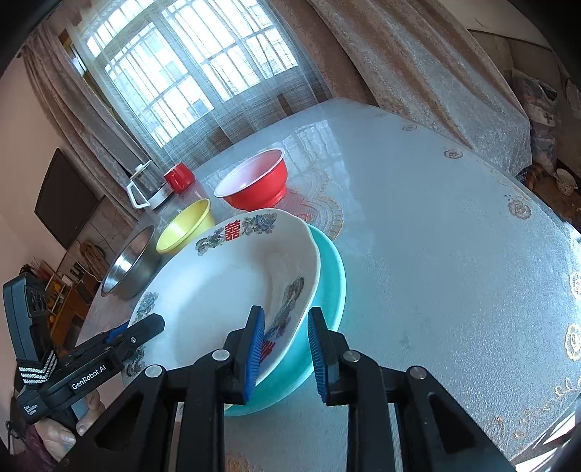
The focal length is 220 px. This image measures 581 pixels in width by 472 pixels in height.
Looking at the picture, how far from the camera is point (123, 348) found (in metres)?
0.13

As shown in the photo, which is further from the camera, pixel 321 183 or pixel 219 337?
pixel 321 183

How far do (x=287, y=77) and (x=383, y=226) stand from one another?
104.1 cm

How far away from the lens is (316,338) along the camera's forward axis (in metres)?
0.09

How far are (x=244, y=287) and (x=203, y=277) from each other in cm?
5.9

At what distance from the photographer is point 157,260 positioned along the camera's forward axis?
1.194ft

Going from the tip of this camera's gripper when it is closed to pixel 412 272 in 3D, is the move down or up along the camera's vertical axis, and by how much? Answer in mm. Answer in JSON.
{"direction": "up", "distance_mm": 23}

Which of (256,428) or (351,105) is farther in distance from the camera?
(351,105)

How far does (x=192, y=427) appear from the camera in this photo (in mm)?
42

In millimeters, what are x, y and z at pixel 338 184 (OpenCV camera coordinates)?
(67, -86, 264)

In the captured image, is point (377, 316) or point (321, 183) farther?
point (321, 183)

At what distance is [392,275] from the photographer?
153 millimetres

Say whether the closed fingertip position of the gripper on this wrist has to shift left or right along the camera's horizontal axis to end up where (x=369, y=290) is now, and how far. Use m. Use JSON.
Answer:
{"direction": "right", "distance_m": 0.061}

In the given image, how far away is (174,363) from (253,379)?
127 millimetres

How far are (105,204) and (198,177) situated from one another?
47.72 inches

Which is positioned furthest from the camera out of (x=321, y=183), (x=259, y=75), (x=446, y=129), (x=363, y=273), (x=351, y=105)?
(x=259, y=75)

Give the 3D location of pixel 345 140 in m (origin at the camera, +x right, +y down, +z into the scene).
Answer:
(0.107, -0.203, 0.351)

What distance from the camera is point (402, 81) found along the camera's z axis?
21.48 inches

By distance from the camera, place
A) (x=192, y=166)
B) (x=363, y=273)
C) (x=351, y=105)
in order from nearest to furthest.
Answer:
1. (x=363, y=273)
2. (x=351, y=105)
3. (x=192, y=166)

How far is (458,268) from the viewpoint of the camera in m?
0.12

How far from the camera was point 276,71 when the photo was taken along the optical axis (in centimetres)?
80.7

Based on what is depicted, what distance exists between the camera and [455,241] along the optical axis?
0.14m

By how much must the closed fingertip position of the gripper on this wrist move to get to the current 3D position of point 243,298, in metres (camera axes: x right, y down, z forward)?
(-0.037, 0.002, 0.056)

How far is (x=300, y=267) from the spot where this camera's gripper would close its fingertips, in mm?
33

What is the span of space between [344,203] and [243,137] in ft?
3.24

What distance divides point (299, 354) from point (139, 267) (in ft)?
1.03

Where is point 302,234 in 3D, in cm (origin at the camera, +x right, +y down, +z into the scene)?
(1.2, -1.4, 15.6)
